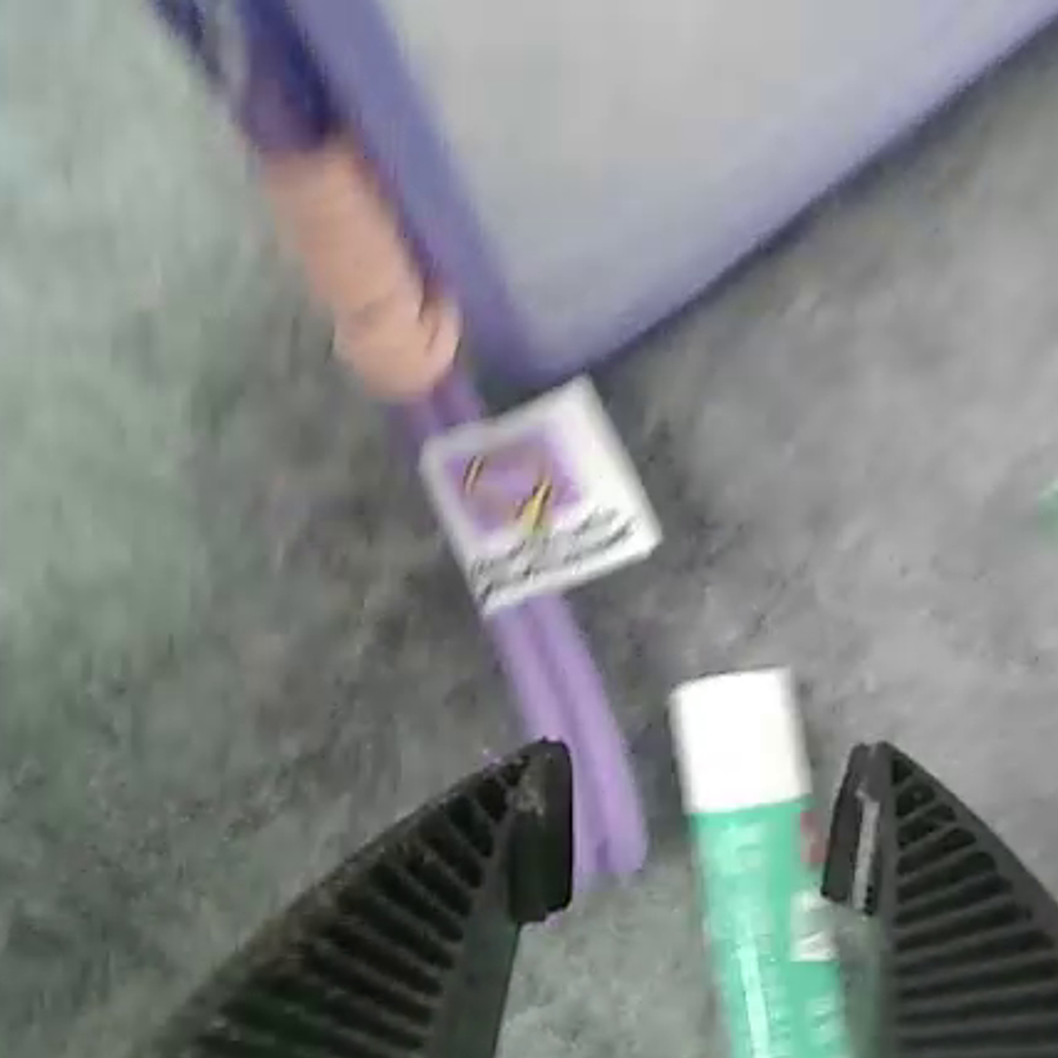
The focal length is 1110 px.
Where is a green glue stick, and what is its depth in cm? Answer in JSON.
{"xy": [764, 915], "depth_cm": 17.3}
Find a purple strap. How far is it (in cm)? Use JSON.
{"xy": [556, 697], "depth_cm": 18.9}
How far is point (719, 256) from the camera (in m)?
0.21
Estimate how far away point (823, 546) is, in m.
0.20
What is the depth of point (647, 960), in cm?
18.9
